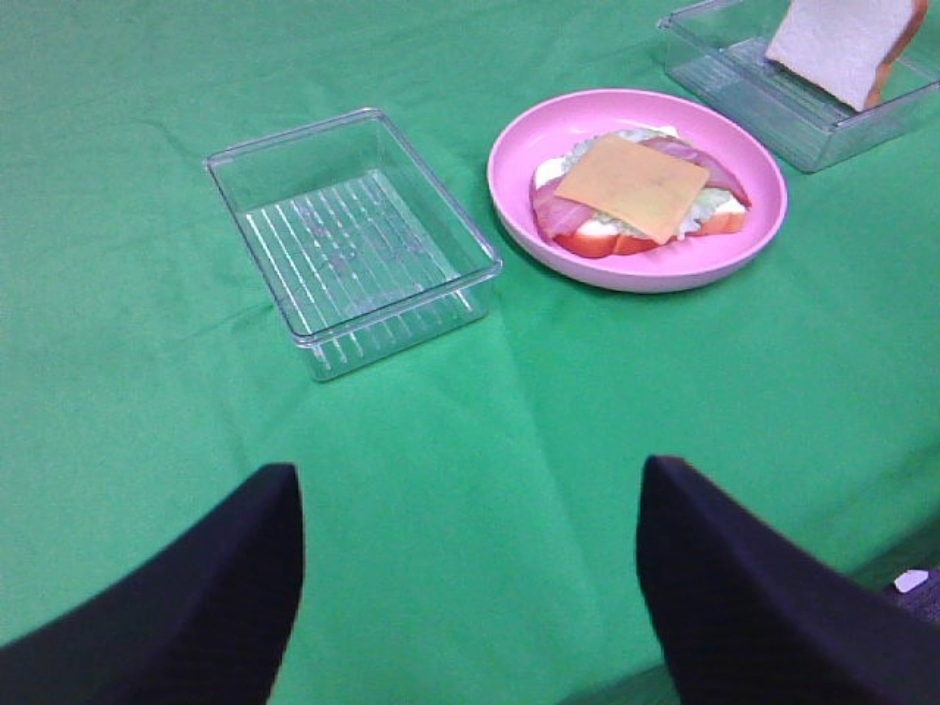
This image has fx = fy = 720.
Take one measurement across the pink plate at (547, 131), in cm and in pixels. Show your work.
Actual size ~ 20.8 cm
Edges: (491, 190), (786, 190)
Apparent size = 786 - 491 = 295 px
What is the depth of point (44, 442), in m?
0.411
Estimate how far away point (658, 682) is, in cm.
34.3
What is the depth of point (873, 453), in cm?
41.3
